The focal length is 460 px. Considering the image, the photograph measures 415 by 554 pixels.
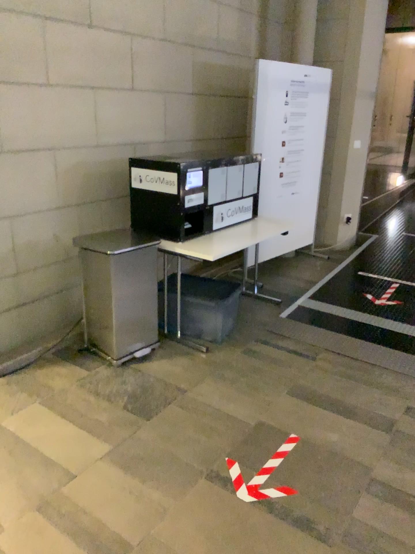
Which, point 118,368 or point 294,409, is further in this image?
point 118,368

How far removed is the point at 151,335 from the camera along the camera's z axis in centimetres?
323

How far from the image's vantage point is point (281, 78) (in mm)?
4164

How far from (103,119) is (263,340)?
1.98 metres

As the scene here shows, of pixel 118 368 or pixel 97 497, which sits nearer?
pixel 97 497

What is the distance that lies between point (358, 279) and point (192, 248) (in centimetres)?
202

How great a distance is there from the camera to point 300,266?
15.6ft

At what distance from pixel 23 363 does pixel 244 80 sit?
11.4 ft

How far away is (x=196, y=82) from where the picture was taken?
4172mm

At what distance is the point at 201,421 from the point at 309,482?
625 millimetres

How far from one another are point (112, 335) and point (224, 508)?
131cm

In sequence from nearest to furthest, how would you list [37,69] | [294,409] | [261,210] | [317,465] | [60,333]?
[317,465], [294,409], [37,69], [60,333], [261,210]

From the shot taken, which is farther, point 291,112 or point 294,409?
point 291,112

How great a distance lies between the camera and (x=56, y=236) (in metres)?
3.24

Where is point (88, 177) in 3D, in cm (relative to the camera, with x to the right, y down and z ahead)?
(-87, -68, 339)

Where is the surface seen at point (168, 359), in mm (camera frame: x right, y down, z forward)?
(-249, 577, 3025)

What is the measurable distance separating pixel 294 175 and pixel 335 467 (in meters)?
3.04

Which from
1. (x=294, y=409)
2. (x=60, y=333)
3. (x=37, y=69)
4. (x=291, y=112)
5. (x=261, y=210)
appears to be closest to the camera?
(x=294, y=409)

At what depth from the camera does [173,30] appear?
380cm

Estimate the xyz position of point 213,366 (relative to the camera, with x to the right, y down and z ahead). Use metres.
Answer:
(0.05, 0.60, 2.96)

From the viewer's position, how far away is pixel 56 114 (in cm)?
304

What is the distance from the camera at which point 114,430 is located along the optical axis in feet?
7.64

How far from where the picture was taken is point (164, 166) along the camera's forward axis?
3.04m
